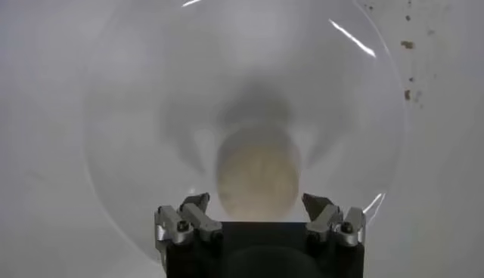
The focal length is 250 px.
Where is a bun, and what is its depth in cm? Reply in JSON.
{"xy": [259, 179], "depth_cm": 27.1}
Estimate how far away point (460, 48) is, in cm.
27.8
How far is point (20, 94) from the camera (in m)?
0.242
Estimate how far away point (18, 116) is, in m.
0.243
